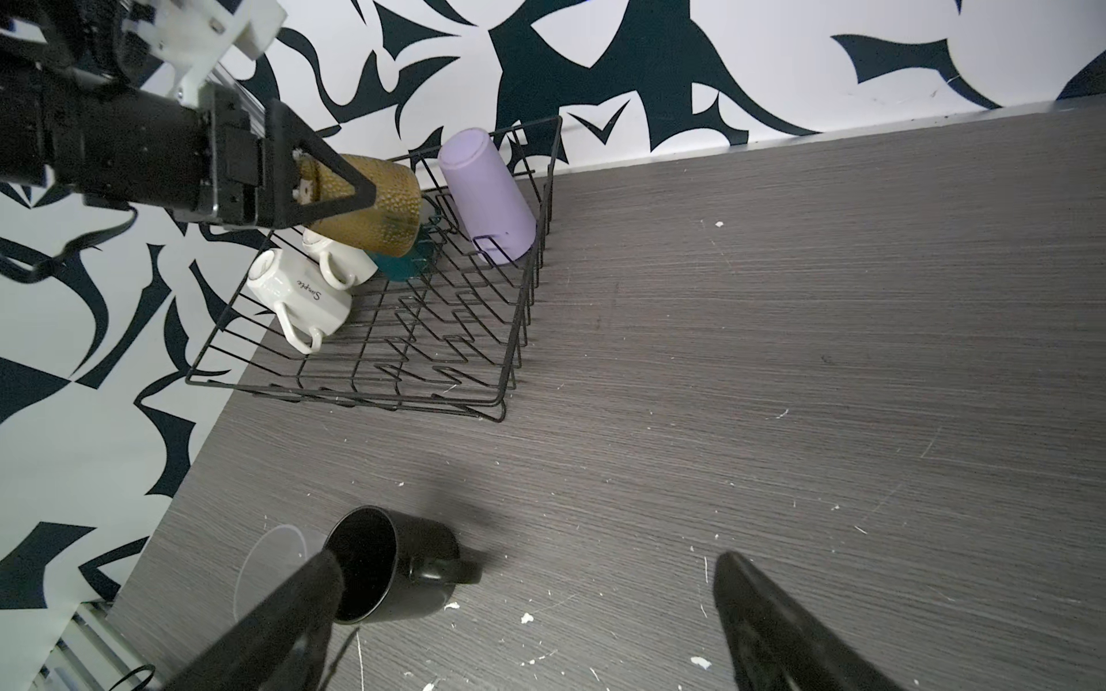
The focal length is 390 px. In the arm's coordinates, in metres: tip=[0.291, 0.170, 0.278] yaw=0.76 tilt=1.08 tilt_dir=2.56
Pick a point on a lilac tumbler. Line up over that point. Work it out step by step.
Lilac tumbler: pixel (493, 209)
Where the gripper would land: (675, 600)
Gap right in the image: about -0.121 m
Gap up in the image: about 0.351 m
Image right, in the arm's axes = (cos(yaw), sin(yaw)) = (cos(0.76), sin(0.76)) = (0.725, 0.689)
Image up, in the arm's axes = (-sin(yaw), cos(yaw)) = (-0.689, 0.725)
Move = gap right * image right + gap up * image up = -0.121 * (0.725, 0.689) + 0.351 * (-0.689, 0.725) = (-0.330, 0.171) m
New position = tip + move = (0.291, 0.170) + (-0.330, 0.171) = (-0.039, 0.341) m
Length of the move = sqrt((-0.330)^2 + 0.171^2) = 0.372 m
Lined up to begin with (within 0.02 m)? 0.372 >= 0.02, so no
